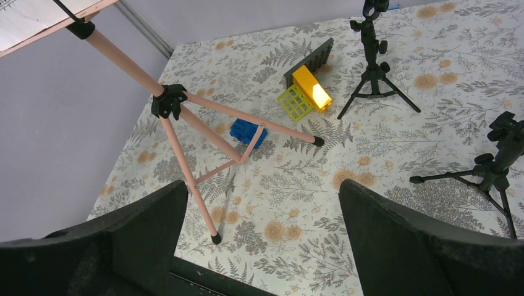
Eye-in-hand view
remaining stroke from the fingertips to the small black tripod @ (492, 168)	12.4 cm.
gripper advance to level with the stand @ (170, 95)	24.2 cm.
the stand @ (170, 95) lateral position vs fingertips	14.2 cm to the left.
the small black tripod @ (492, 168) lateral position vs fingertips	30.0 cm to the right.
